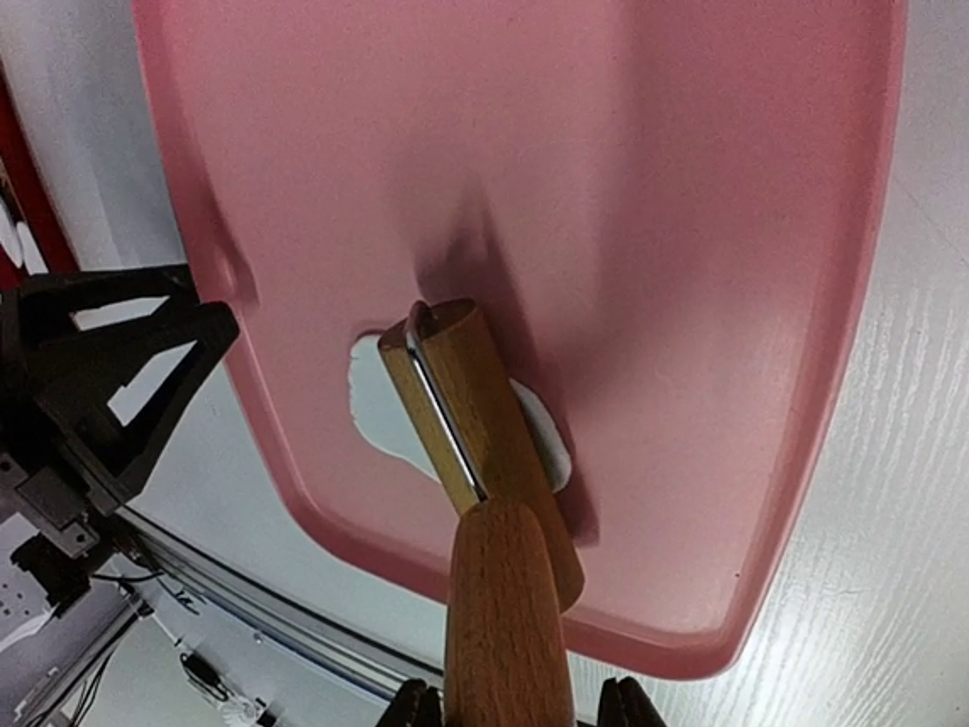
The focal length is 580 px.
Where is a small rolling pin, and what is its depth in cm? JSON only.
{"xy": [465, 363], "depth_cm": 15.0}
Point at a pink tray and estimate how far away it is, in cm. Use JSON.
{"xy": [671, 165], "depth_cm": 12.0}
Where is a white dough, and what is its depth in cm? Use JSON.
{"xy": [382, 419], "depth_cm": 21.3}
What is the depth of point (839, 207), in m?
0.11
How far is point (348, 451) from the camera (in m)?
0.24
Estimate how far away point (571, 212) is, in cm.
13.7
